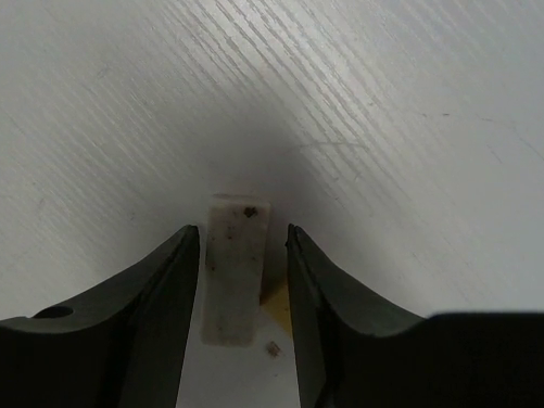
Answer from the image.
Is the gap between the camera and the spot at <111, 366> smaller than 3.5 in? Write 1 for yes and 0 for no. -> 1
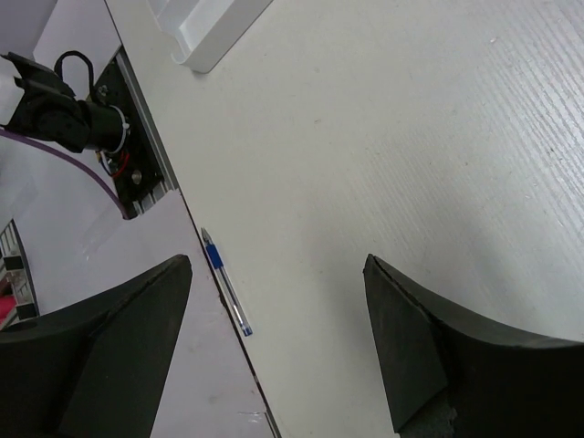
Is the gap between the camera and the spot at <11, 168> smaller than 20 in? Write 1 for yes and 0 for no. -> 0
